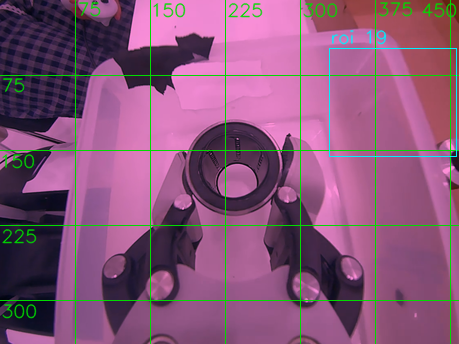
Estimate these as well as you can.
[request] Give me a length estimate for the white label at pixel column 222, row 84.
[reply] 67 mm
